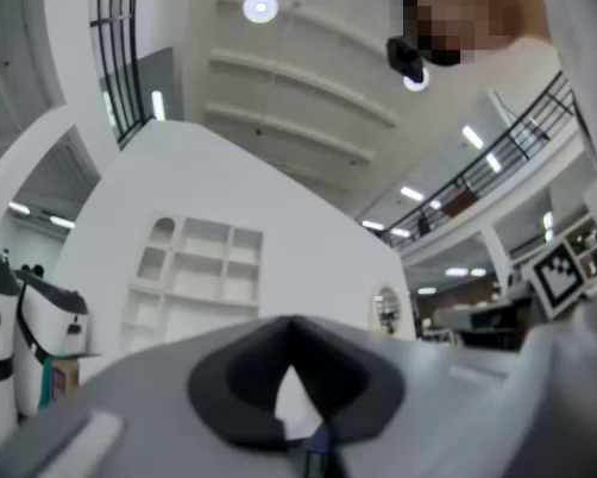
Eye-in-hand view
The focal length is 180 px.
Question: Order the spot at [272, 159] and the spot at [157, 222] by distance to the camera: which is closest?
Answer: The spot at [157, 222]

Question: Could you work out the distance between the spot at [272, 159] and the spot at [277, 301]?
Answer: 5.16 m

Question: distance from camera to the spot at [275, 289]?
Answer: 1.54 m

